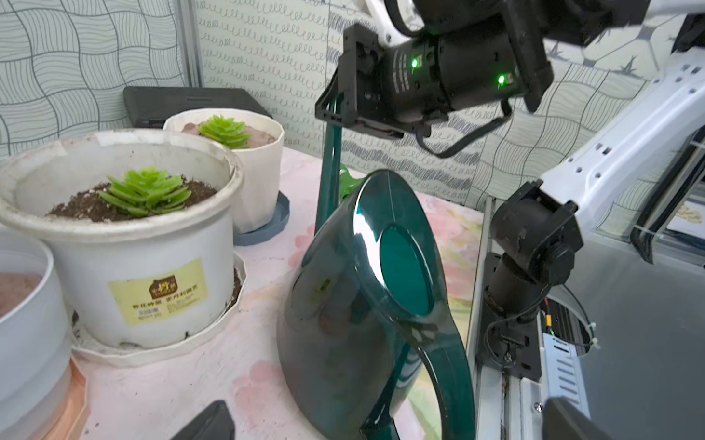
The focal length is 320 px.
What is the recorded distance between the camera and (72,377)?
0.276m

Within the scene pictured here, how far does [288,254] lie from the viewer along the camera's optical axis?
446 mm

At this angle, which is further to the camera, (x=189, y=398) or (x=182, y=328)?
(x=182, y=328)

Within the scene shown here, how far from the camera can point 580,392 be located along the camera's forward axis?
1.033ft

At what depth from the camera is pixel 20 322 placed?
198 mm

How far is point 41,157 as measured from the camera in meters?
0.295

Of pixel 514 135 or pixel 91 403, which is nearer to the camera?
pixel 91 403

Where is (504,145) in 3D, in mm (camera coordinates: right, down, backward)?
(303, -137, -617)

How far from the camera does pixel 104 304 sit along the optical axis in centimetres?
27.6

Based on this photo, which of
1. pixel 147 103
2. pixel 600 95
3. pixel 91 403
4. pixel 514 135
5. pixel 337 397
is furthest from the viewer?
pixel 147 103

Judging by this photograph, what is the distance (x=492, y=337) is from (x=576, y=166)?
0.196 m

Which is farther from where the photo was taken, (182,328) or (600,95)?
(600,95)

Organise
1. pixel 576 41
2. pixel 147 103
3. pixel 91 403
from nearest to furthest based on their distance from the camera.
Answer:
pixel 576 41 < pixel 91 403 < pixel 147 103

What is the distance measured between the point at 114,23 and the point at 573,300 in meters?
0.890

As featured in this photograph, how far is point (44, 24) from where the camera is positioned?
0.567 meters

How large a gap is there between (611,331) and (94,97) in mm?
915

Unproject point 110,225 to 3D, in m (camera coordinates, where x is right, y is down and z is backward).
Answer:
(-0.158, 0.004, -0.234)

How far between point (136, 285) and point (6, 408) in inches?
3.52

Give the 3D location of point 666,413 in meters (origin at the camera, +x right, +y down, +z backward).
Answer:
(0.329, 0.190, -0.297)

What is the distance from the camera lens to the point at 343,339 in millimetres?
220

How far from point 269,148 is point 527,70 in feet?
0.937

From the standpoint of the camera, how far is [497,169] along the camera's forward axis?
0.641 meters

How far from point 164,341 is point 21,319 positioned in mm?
125
